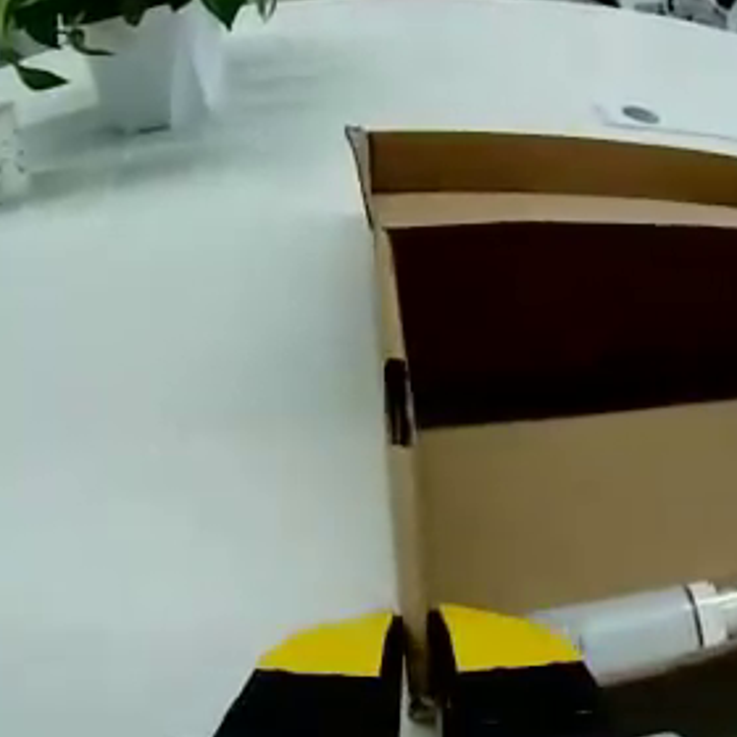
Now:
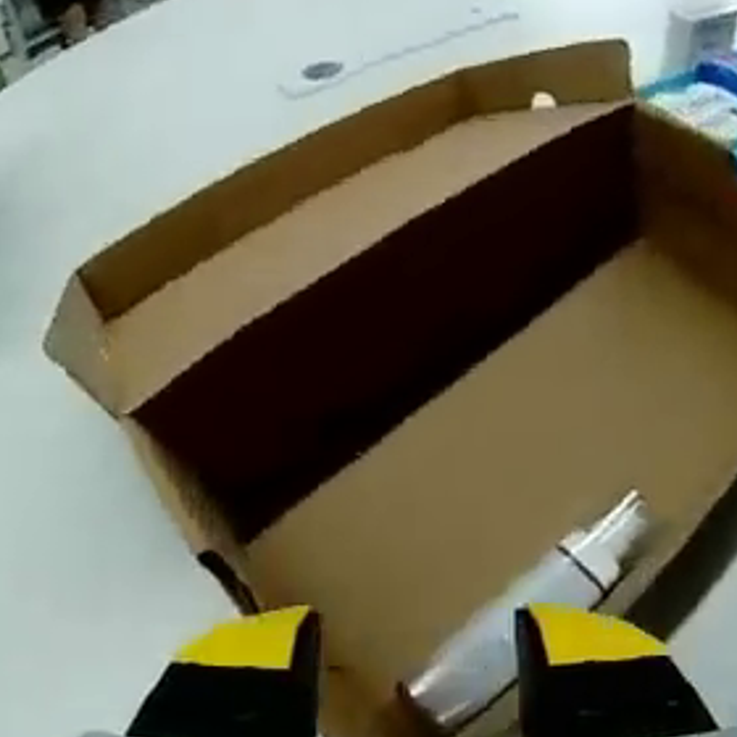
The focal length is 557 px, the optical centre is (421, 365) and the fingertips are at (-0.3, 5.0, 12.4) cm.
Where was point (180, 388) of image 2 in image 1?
[436, 239]
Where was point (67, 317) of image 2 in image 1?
[355, 148]
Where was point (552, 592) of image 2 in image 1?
[660, 628]
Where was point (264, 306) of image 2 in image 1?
[541, 219]
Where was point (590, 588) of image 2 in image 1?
[693, 640]
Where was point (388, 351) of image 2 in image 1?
[615, 337]
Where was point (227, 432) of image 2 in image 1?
[447, 313]
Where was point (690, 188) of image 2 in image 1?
out of view
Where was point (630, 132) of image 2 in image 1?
out of view
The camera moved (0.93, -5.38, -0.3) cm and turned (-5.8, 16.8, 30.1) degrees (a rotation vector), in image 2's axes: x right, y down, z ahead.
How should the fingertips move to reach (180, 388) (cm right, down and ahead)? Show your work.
Same point in image 1: (436, 239)
Lens distortion: large, but it has little effect on this depth
Without the rotation = (436, 239) rotated by (5.8, -16.8, -30.1) degrees = (187, 227)
Parallax in y = 227 - 388 = -161 px
Pixels from centre = 227 - 365 = -138 px
Depth = (focal length × move down - pixels from centre × move ahead) / parallax = (557 × (-5.38) - (-138) × (-0.3)) / (-161) = (-2996.66 - 41.4) / (-161) = -3038.06 / (-161) = 18.9 cm
Right of the camera ≈ -8.8 cm
Down from the camera ≈ 0.8 cm
From the fingertips = (right, down, depth) - fingertips = (-8.8, 0.8, 18.9) - (-0.3, 5.0, 12.4) = (-8.5, -4.2, 6.5) cm
Would the fingertips close on that exact spot? no
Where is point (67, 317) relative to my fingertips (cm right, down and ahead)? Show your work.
Same point in image 1: (355, 148)
Lens distortion: large, but it has little effect on this depth
Without the rotation = (355, 148) rotated by (5.8, -16.8, -30.1) degrees = (41, 173)
Parallax in y = 173 - 317 = -144 px
Pixels from centre = 173 - 365 = -192 px
Depth = (focal length × move down - pixels from centre × move ahead) / parallax = (557 × (-5.38) - (-192) × (-0.3)) / (-144) = (-2996.66 - 57.6) / (-144) = -3054.26 / (-144) = 21.2 cm
Right of the camera ≈ -15.9 cm
Down from the camera ≈ -2.2 cm
From the fingertips = (right, down, depth) - fingertips = (-15.9, -2.2, 21.2) - (-0.3, 5.0, 12.4) = (-15.6, -7.2, 8.8) cm
Would the fingertips close on that exact spot? no
